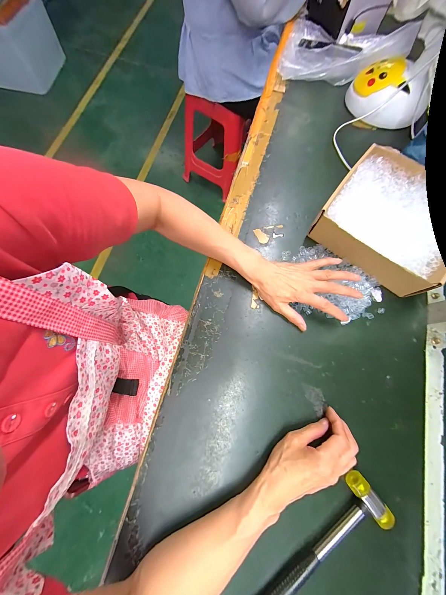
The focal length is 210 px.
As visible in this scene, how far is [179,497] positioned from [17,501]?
8.06 inches

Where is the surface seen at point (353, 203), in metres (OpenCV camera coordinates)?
(0.229, -0.164, 0.370)

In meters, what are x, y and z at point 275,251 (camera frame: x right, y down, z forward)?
(0.099, -0.086, 0.399)

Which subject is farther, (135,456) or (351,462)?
(135,456)

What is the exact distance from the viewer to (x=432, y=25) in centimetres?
38.5

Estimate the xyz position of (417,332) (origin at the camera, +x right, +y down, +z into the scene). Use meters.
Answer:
(0.337, 0.060, 0.365)

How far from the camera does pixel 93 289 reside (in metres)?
0.221

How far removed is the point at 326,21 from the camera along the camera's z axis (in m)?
0.582

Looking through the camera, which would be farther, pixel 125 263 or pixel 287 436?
pixel 125 263

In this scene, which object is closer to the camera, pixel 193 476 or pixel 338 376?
pixel 193 476

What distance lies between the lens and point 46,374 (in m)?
0.191

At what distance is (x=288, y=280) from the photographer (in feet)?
1.128

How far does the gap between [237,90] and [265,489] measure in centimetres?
108.9

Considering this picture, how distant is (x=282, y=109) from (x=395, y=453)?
71.9cm

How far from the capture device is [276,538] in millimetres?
306

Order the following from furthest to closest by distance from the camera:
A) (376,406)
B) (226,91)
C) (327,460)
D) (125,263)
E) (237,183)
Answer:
(125,263)
(226,91)
(237,183)
(376,406)
(327,460)

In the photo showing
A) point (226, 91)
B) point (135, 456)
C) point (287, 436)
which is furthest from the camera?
point (226, 91)

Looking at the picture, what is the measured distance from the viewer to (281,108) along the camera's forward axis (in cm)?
50.8

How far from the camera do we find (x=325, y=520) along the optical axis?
0.292 metres

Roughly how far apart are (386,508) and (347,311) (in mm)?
269

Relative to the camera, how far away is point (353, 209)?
1.204 feet

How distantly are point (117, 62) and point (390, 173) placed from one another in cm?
203.1

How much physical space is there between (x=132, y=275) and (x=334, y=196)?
101.3 cm
